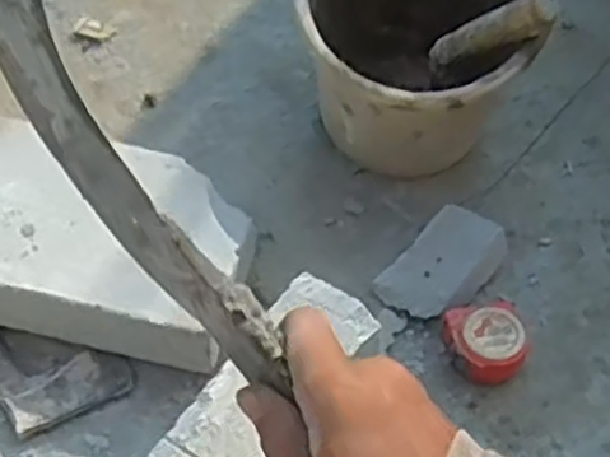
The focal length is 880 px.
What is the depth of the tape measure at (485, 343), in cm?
86.1
